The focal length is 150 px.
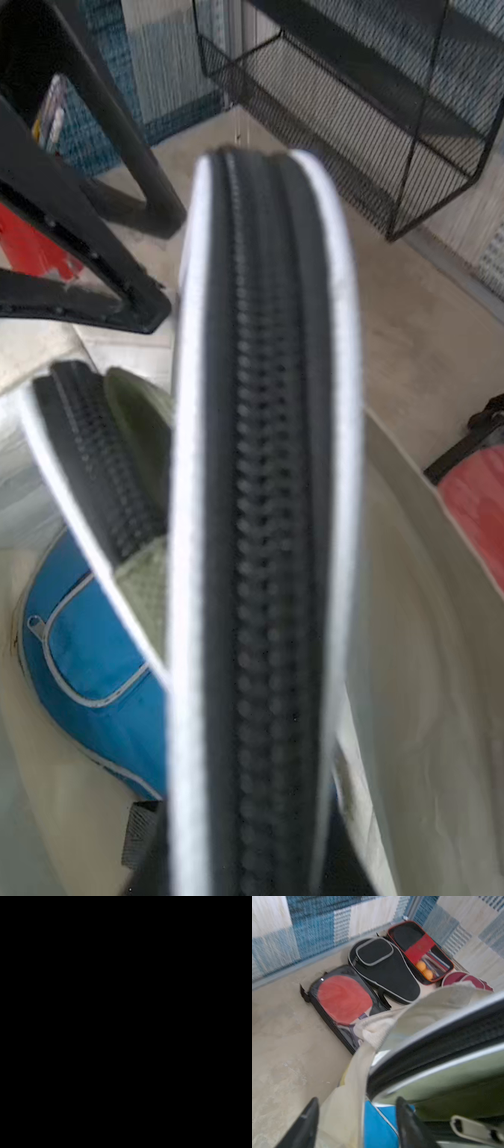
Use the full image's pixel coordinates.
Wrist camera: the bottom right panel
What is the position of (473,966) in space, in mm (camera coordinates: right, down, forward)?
(399, -223, 686)

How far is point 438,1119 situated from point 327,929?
54.7 centimetres

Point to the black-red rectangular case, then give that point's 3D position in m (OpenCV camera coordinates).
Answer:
[418, 947], at (0.155, -0.276, 0.599)

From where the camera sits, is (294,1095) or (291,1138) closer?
(291,1138)

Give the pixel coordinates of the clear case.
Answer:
[343, 999]

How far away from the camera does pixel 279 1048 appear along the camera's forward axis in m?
0.341

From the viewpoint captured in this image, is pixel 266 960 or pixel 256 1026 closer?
pixel 256 1026

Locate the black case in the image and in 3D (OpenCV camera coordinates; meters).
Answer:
(384, 969), at (0.017, -0.165, 0.501)

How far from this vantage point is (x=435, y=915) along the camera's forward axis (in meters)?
0.683

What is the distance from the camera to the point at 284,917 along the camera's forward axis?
1.140 ft

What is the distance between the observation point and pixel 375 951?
0.506 m

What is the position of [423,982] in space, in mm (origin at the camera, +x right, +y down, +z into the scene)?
(160, -135, 562)

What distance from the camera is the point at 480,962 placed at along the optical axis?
66.1cm

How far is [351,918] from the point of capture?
0.517 metres

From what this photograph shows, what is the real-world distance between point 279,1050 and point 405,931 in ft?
2.038

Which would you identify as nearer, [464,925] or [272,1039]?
[272,1039]

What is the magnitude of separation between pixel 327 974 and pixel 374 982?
15.0 cm

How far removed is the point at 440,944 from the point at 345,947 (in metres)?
0.460

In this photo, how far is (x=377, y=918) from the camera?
615 millimetres

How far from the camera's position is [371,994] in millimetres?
463
